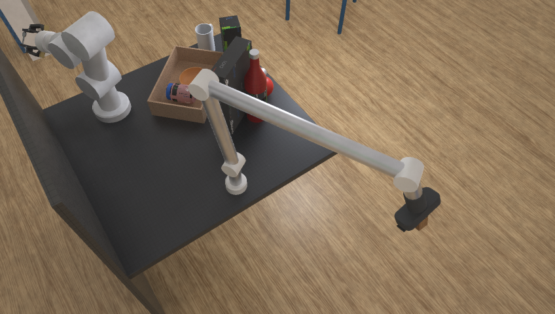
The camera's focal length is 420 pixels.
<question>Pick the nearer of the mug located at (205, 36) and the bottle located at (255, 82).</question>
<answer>the bottle</answer>
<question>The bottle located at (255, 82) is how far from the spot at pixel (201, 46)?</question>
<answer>0.45 m</answer>
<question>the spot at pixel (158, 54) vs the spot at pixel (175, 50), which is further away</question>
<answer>the spot at pixel (158, 54)</answer>
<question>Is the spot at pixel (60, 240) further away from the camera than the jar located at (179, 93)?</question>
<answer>yes</answer>
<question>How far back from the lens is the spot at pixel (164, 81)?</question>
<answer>1.59 m</answer>
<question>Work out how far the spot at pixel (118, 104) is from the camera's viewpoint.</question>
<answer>1.50 m</answer>
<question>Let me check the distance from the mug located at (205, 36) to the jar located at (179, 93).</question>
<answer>0.28 m</answer>
